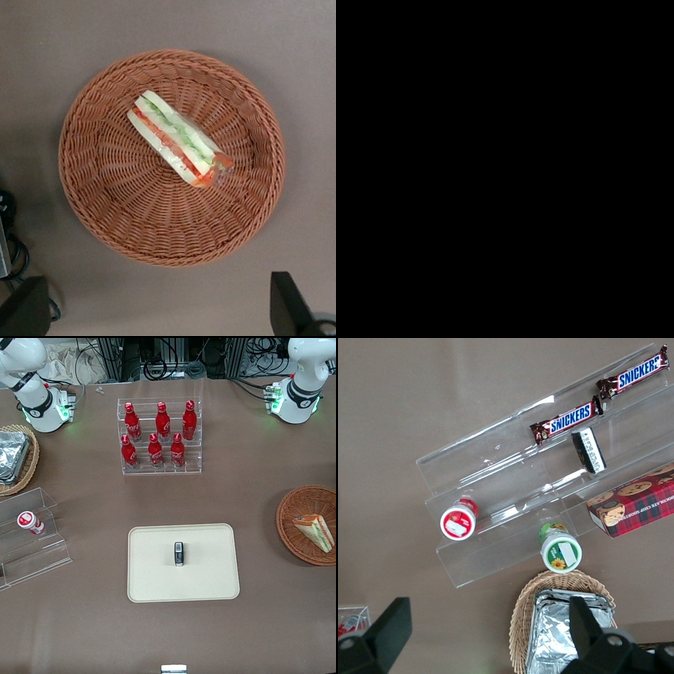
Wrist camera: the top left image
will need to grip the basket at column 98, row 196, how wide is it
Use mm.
289
